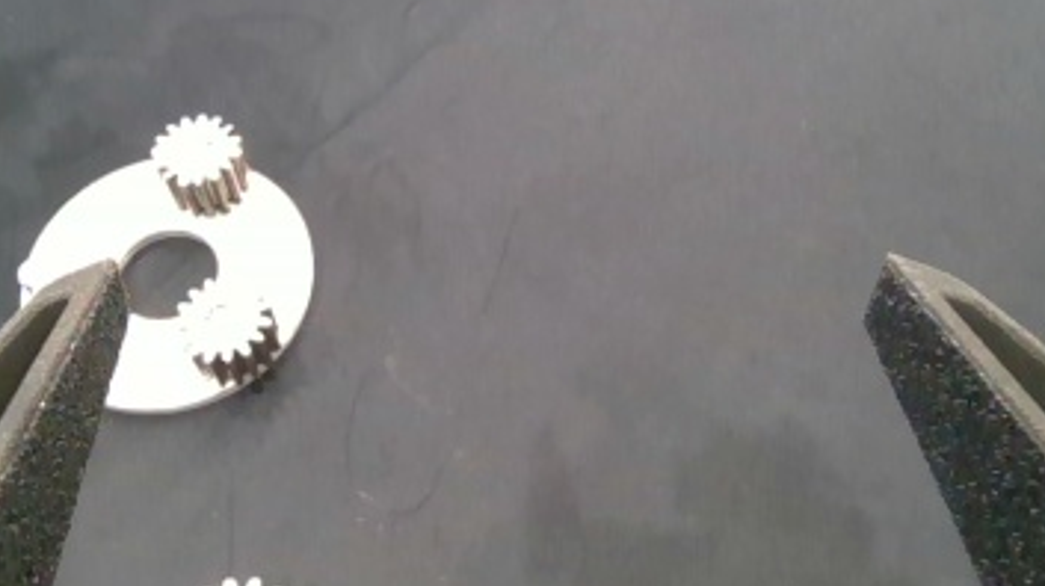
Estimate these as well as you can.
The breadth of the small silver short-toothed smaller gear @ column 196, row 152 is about 3.9cm.
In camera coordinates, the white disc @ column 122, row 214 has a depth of 47.6cm.
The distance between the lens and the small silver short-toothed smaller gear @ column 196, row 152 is 45.5cm.
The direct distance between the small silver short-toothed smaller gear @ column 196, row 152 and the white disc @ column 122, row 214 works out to 5.4cm.
